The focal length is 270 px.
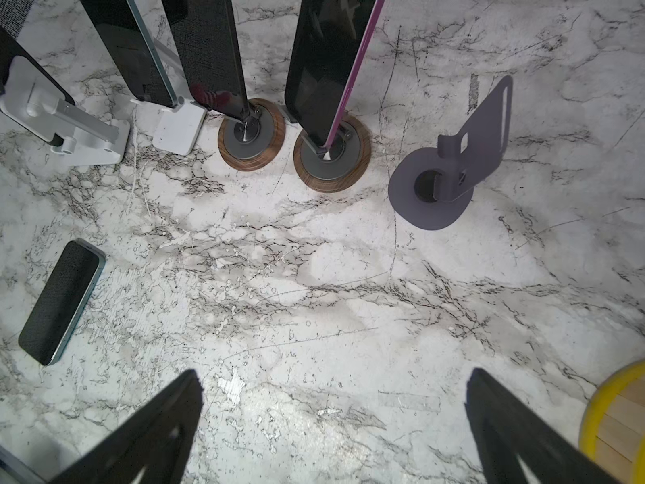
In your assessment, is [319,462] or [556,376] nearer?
[556,376]

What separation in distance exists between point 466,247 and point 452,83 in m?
0.17

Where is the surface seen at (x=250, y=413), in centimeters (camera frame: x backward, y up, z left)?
(-30.1, -17.2, 7.7)

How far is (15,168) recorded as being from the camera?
1.523ft

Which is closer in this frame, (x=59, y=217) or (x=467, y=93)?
(x=467, y=93)

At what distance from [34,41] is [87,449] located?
0.66 metres

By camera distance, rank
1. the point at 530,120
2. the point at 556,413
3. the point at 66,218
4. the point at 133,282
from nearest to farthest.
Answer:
the point at 556,413 → the point at 530,120 → the point at 133,282 → the point at 66,218

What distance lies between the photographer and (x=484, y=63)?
0.950 ft

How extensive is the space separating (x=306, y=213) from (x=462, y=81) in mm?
225

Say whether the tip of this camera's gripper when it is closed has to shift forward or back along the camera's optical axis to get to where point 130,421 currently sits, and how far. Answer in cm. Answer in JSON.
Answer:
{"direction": "back", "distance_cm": 2.2}

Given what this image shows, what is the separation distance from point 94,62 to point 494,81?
1.988 feet

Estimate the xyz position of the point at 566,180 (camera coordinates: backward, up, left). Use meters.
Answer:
(-0.253, 0.057, -0.238)

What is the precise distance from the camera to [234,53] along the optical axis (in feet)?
0.75

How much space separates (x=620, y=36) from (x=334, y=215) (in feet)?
1.11

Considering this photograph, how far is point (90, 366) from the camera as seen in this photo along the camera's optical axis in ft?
1.19

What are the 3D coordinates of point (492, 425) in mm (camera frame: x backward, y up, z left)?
(-81, -51, -51)

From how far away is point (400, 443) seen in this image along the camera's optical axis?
0.853 feet

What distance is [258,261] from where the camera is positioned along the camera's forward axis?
0.33m

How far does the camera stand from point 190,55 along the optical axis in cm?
25.3

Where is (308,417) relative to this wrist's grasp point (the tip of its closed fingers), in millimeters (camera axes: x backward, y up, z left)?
(-189, -121, 16)

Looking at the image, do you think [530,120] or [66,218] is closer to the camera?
[530,120]

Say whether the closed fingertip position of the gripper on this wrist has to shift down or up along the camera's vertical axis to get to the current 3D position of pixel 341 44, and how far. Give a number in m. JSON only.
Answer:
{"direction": "up", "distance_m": 0.179}

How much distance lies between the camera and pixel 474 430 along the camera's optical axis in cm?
9.3

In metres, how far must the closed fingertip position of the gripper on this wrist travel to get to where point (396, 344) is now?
0.20

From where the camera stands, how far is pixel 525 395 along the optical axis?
239 mm

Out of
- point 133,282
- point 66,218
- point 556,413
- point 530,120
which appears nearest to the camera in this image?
point 556,413

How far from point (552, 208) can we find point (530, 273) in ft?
0.21
